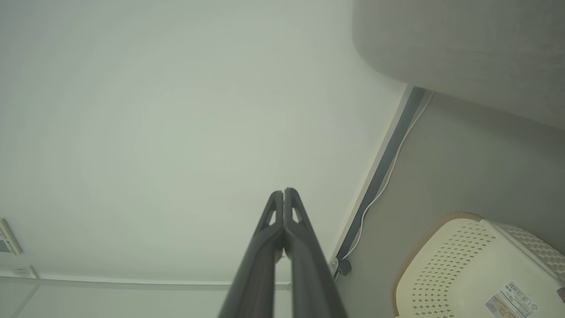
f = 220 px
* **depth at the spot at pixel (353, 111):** 65.9 centimetres
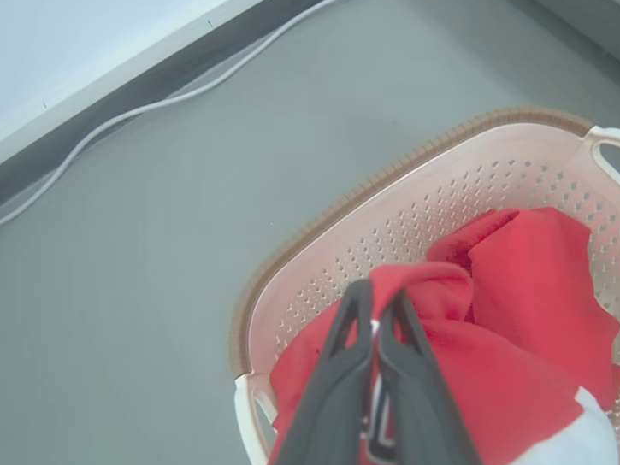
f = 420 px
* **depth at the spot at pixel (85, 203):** 55.3 centimetres
